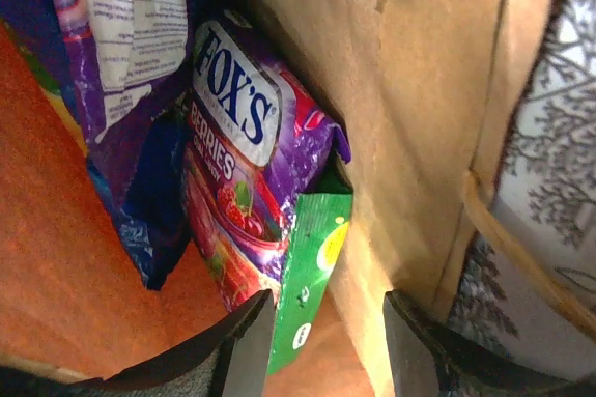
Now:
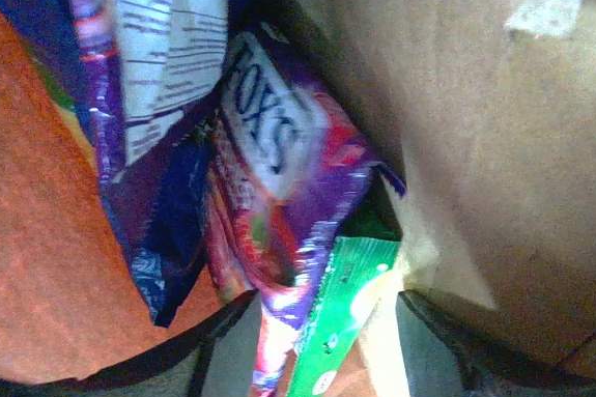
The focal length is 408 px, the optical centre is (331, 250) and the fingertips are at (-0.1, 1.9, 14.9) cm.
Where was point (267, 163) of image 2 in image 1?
[244, 135]
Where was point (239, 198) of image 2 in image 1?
[220, 170]
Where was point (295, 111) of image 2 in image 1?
[264, 87]
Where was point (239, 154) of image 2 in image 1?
[217, 131]
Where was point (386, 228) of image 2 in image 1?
[340, 184]
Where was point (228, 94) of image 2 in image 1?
[200, 78]
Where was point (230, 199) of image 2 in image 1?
[211, 173]
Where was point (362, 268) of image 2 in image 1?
[322, 222]
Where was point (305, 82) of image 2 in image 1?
[269, 62]
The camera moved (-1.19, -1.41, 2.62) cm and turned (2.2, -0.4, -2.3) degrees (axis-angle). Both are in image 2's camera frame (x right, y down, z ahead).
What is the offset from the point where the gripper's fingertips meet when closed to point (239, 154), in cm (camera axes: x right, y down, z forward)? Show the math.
Match in image 1: (217, 131)
Lens distortion: small
Without the rotation = (217, 131) rotated by (-2.2, 0.4, 2.3) degrees = (226, 144)
Parallax in x = 226 − 239 = -13 px
Pixels from centre = 226 − 331 = -105 px
Depth = (focal length × move right − pixels from centre × move ahead) / parallax = (408 × (-1.19) − (-105) × 2.62) / (-13) = (-485.52 − (-275.1)) / (-13) = -210.42 / (-13) = 16.2 cm
Right of the camera = (x − centre x) × depth / focal length = (239 − 331) × 16.2 / 408 = -3.7 cm
Down from the camera = (y − centre y) × depth / focal length = (154 − 250) × 16.2 / 408 = -3.8 cm
Offset = (right, down, depth) − fingertips = (-3.7, -3.8, 16.2) − (-0.1, 1.9, 14.9) = (-3.6, -5.7, 1.3) cm
If I closed now, would that point be between the fingertips? no
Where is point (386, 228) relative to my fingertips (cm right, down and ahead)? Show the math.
Match in image 1: (340, 184)
Lens distortion: small
Without the rotation = (340, 184) rotated by (-2.2, 0.4, 2.3) degrees = (345, 200)
Parallax in x = 345 − 386 = -41 px
Pixels from centre = 345 − 331 = 14 px
Depth = (focal length × move right − pixels from centre × move ahead) / parallax = (408 × (-1.19) − 14 × 2.62) / (-41) = (-485.52 − 36.68) / (-41) = -522.2 / (-41) = 12.7 cm
Right of the camera = (x − centre x) × depth / focal length = (386 − 331) × 12.7 / 408 = 1.7 cm
Down from the camera = (y − centre y) × depth / focal length = (228 − 250) × 12.7 / 408 = -0.7 cm
Offset = (right, down, depth) − fingertips = (1.7, -0.7, 12.7) − (-0.1, 1.9, 14.9) = (1.8, -2.6, -2.2) cm
If I closed now, would that point be between the fingertips? no
